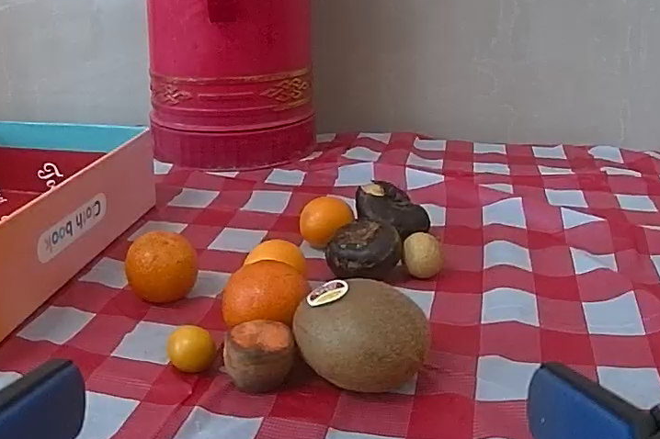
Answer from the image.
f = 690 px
If this picture were rotated 180 degrees, would the kiwi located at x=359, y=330 end up to the right or left of the large orange located at x=160, y=268?

left

Were the wrist camera rolled upside down about its lens axis, would the kiwi show up to the right or left of the large orange located at x=160, y=268?

left

